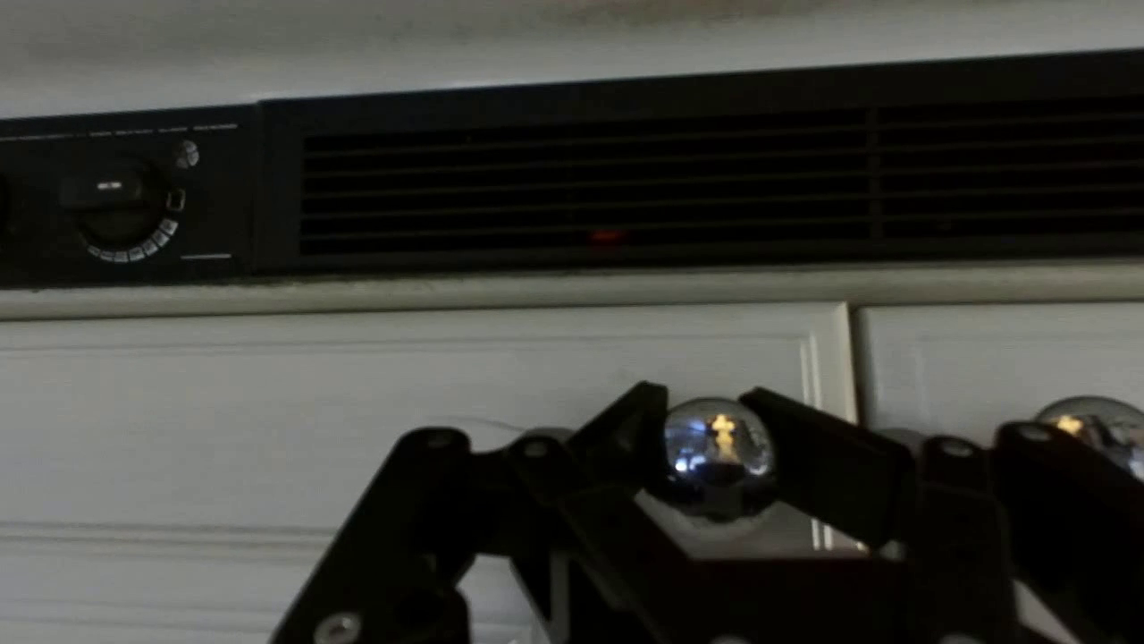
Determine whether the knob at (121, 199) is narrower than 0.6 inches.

No

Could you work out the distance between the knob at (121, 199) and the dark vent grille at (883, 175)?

8.0 inches or so.

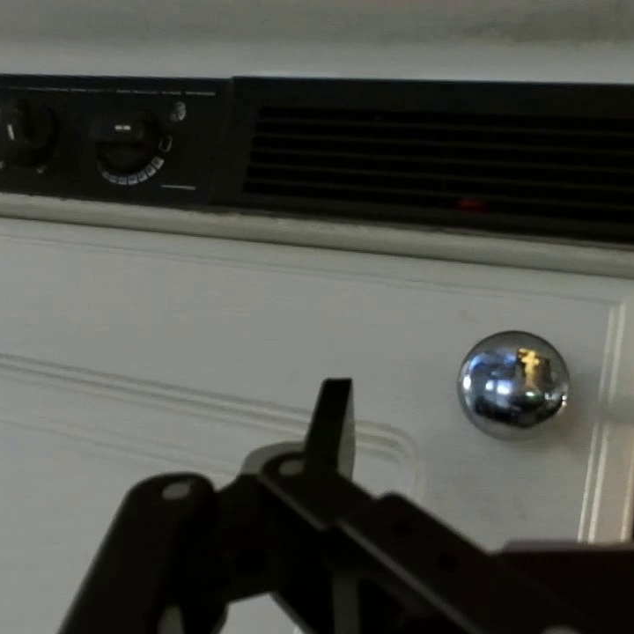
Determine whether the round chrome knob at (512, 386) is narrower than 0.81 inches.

No

